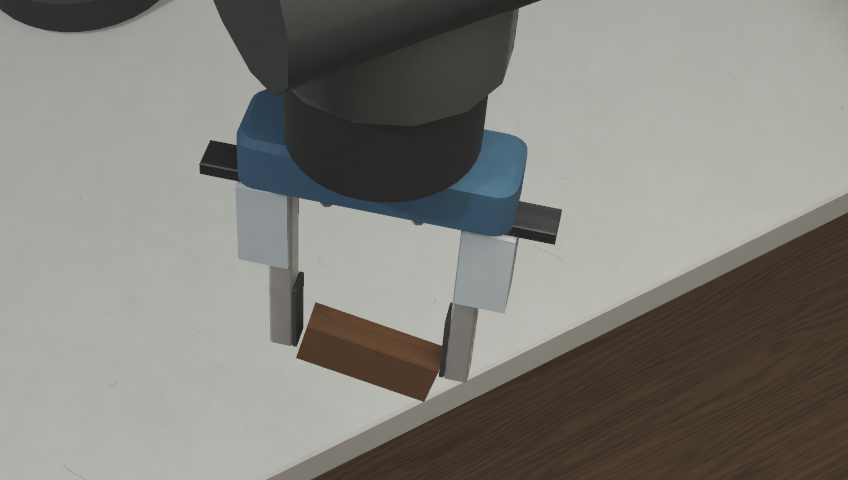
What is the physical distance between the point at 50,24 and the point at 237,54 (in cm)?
12.8

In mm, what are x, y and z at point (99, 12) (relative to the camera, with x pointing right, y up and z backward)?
(-218, 153, -1011)

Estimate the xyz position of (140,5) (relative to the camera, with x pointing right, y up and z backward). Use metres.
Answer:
(-0.193, 0.160, -1.026)

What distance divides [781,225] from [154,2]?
17.59 inches

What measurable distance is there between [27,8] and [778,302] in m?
0.94

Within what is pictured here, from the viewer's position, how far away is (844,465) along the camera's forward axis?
60.27 inches

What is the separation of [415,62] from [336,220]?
0.48 m

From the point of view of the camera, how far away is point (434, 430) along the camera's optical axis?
1556mm

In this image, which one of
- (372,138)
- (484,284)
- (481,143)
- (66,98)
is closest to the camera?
(372,138)

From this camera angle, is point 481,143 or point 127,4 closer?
point 481,143

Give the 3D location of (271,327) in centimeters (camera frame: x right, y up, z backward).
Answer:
(-6.3, -3.6, -61.8)

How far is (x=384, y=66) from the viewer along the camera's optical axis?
45.6 cm

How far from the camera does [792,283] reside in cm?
166.0

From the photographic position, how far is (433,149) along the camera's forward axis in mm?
495

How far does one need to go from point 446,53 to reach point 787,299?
4.130ft

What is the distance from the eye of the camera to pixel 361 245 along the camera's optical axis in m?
0.92

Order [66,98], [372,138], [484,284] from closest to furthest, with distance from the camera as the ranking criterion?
[372,138] → [484,284] → [66,98]

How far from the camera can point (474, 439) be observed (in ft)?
5.08

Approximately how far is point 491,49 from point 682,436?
113.8cm

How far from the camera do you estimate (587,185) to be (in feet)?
3.11

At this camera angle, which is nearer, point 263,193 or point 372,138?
point 372,138

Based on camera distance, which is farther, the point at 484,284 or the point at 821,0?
the point at 821,0

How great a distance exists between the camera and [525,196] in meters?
0.94
